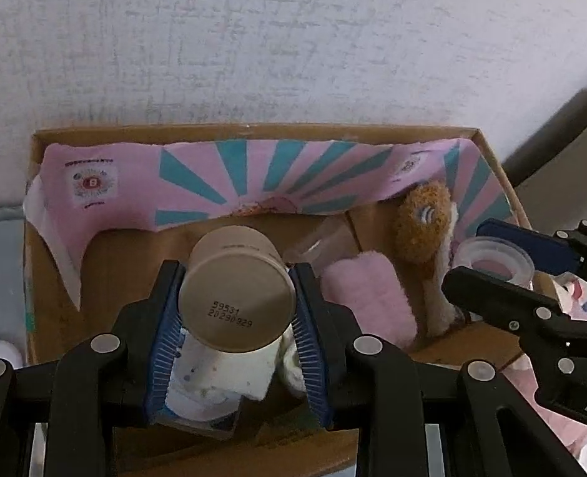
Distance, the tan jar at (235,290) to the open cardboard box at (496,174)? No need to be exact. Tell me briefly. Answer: I'd say 27 centimetres.
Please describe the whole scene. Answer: A black gripper holds a round brown object above an open cardboard box with pink and teal rays printed on its inner wall. Inside the box are a fuzzy pink item, a fuzzy brown item and some white objects. A plain grey surface fills the background.
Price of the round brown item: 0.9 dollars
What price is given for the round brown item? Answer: The price given for it is 0.9 dollars.
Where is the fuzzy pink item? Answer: The fuzzy pink item is inside the open cardboard box.
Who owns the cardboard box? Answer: I can't tell who owns the box from the photo.
